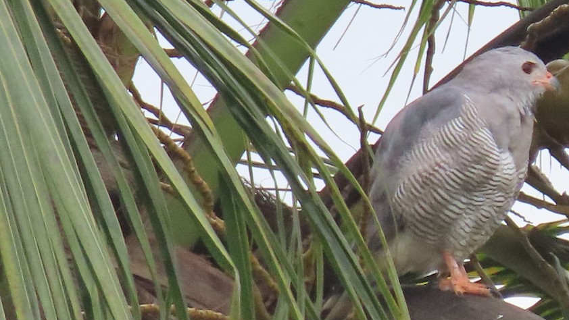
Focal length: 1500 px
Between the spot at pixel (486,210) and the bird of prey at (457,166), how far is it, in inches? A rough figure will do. around 3 in
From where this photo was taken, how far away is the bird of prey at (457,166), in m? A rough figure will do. around 1.57 m
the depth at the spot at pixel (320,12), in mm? around 1387 mm
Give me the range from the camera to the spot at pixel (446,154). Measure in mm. around 1580 mm
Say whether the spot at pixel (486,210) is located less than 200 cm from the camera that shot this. yes
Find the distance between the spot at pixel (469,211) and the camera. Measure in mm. around 1538 mm
